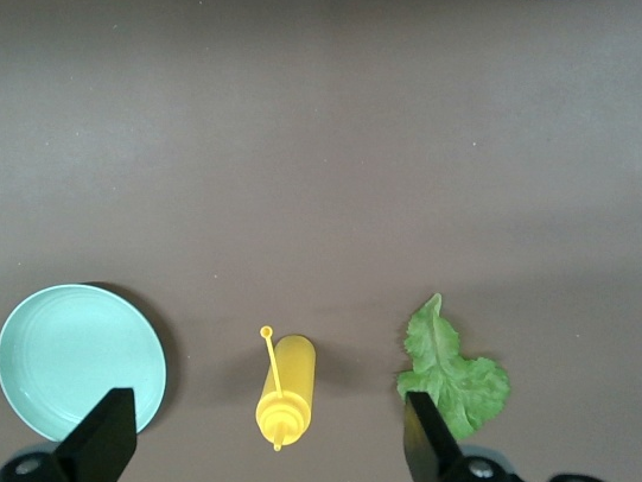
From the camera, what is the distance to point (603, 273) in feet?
1.67

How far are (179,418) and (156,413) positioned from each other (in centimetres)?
2.9

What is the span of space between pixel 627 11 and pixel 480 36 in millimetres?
147

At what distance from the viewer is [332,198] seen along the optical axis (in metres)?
0.50

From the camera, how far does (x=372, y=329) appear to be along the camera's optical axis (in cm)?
52.5

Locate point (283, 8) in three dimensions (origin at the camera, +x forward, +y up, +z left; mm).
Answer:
(471, 242, 40)

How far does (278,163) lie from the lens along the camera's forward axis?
49.7 centimetres

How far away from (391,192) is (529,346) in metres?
0.23

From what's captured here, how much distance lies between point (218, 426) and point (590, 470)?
0.44m

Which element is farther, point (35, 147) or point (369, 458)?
point (369, 458)

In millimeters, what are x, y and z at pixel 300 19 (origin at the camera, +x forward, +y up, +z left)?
(473, 231, 21)

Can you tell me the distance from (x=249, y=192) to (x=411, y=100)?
0.651 feet

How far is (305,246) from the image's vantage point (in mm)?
511

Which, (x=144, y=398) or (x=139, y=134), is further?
(x=144, y=398)

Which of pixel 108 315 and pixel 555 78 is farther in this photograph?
pixel 108 315

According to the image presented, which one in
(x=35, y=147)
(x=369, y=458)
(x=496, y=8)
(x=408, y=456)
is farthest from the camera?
(x=369, y=458)

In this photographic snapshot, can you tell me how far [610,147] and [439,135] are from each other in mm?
179

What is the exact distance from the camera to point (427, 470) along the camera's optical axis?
4.78 inches

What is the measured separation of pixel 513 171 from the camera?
19.46 inches

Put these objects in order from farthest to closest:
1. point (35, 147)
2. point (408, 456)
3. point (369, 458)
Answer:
1. point (369, 458)
2. point (35, 147)
3. point (408, 456)

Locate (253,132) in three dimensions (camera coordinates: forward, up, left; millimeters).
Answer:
(492, 117, 73)

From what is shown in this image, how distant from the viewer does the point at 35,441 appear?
1.829 ft

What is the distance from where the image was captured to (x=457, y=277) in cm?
51.4
